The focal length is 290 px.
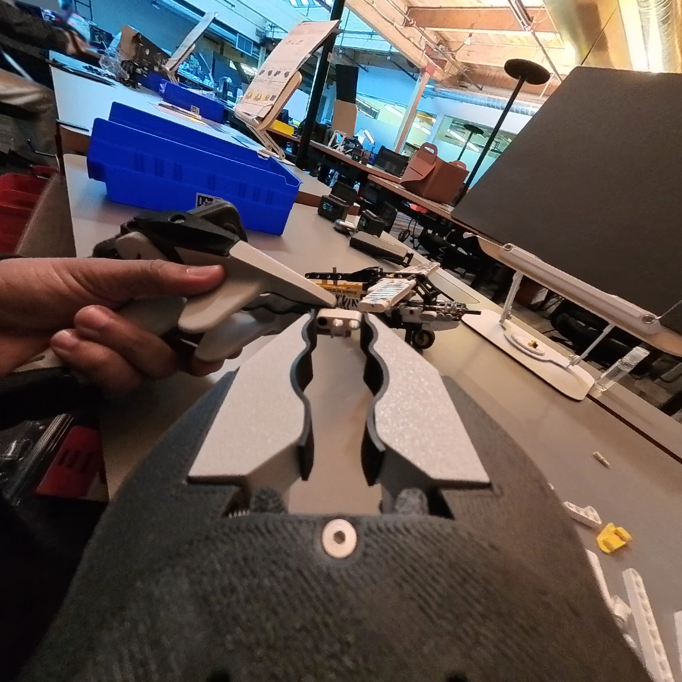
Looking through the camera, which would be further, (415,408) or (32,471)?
(32,471)

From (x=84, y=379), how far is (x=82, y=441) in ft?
0.509

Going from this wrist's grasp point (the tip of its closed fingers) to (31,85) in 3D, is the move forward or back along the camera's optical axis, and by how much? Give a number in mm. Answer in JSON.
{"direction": "forward", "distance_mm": 923}

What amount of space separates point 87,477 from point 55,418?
0.058m

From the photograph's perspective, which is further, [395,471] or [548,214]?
[548,214]

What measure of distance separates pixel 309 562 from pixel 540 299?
14.024 ft

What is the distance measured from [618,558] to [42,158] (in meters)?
2.355

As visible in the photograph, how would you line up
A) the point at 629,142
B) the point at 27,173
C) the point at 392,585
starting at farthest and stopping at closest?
the point at 27,173
the point at 629,142
the point at 392,585

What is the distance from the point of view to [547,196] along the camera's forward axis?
17.28 inches

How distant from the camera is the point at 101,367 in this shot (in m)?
0.146

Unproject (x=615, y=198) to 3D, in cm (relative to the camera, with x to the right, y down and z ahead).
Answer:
(37.3, -19.4, 38.9)

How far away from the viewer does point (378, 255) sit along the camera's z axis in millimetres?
652

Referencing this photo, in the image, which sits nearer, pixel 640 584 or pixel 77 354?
pixel 77 354

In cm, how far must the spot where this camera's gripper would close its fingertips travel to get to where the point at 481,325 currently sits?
46.3

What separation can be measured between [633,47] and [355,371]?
17.397 ft

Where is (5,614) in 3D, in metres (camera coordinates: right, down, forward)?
(-0.155, 0.126, 0.132)

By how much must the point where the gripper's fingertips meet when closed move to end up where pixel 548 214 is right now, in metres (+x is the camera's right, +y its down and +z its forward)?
(0.314, -0.178, 0.280)

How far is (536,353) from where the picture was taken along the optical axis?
49.7 cm

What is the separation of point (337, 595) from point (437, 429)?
0.141 feet

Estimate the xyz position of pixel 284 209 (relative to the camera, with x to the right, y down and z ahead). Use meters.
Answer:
(-0.102, -0.238, 0.517)

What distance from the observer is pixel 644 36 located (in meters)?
2.842

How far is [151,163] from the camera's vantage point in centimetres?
40.4

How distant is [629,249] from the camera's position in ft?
1.212

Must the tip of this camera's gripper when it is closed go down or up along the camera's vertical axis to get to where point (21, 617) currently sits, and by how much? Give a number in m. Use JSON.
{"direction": "down", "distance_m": 0.144}

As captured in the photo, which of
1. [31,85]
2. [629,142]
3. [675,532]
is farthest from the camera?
[31,85]

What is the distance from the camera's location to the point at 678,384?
93.69 inches

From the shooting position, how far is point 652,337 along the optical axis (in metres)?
0.347
